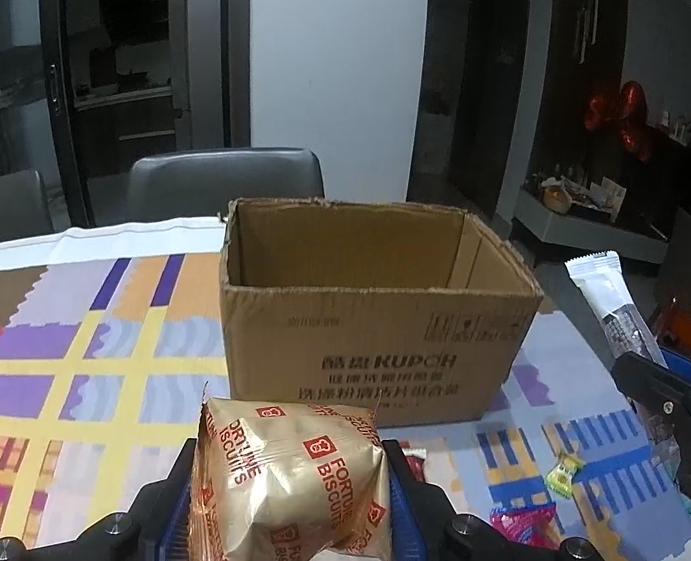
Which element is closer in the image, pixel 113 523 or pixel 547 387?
pixel 113 523

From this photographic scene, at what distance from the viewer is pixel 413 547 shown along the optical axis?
0.07m

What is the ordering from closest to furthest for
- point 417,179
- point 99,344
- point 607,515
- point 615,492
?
point 607,515, point 615,492, point 99,344, point 417,179

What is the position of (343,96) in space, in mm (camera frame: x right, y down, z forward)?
(12, -640, 1285)

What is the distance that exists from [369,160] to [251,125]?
1.443 ft

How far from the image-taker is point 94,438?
0.913 ft

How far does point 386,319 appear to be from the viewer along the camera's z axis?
0.26 meters

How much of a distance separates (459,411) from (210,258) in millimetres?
400

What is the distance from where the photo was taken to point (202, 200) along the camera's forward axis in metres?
0.69

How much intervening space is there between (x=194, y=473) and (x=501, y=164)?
2.99m

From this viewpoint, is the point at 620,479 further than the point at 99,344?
No

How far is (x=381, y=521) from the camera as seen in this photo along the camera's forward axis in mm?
82

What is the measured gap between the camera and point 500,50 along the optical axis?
249.1 centimetres

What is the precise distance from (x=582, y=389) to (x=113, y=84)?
12.512 ft

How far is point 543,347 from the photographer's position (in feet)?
1.50

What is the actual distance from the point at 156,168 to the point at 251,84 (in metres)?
0.71

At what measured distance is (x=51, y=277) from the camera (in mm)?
488

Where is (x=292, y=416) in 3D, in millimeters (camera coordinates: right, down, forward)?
(-13, 34, 95)

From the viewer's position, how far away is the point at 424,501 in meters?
0.08

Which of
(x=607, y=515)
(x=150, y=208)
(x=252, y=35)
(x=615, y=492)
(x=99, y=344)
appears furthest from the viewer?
(x=252, y=35)

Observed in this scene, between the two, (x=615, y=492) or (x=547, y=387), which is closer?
(x=615, y=492)

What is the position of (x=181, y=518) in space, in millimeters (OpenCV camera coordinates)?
(-35, 51, 70)

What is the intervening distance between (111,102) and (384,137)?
2.55 metres
